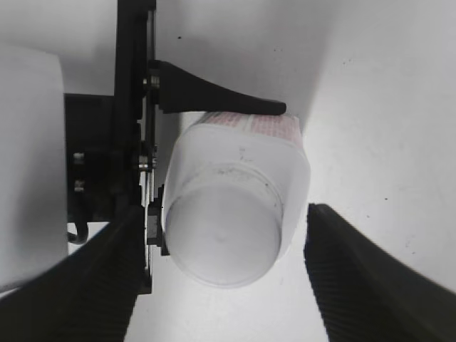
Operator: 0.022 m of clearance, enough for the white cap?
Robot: No.
